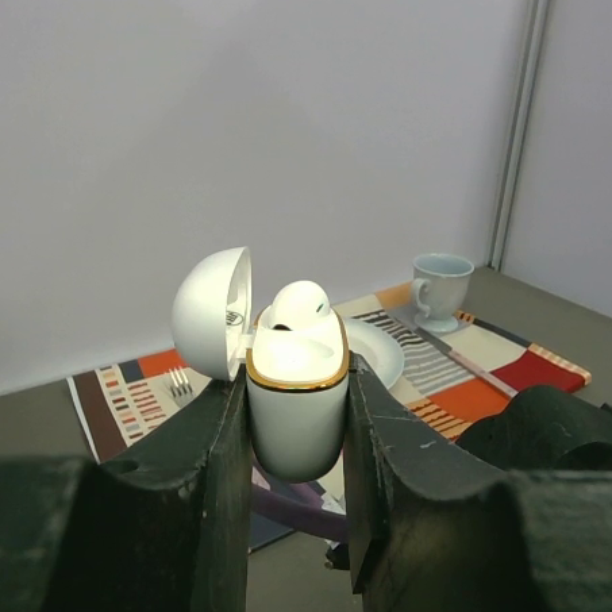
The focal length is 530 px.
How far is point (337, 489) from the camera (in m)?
0.49
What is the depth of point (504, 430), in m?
0.19
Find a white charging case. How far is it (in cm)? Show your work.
Position in the image: (296, 366)
Edge pixels: (203, 259), (341, 446)
Size in pixels = sqrt((341 - 203)**2 + (446 - 259)**2) = 232 px
Actual size ~ 5.0 cm
Distance = focal length * actual size / size in pixels = 530 * 5.0 / 232 = 11.4 cm
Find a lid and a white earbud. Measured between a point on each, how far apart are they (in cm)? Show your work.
Lid: pixel (212, 306), depth ~ 10.4 cm
White earbud: pixel (299, 306), depth ~ 12.8 cm
Difference across the image ~ 1.7 cm
Depth difference = 12.8 - 10.4 = 2.4 cm
Total distance = sqrt(difference across the image**2 + depth difference**2) = sqrt(1.7**2 + 2.4**2) = 2.9 cm
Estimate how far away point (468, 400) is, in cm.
61.9
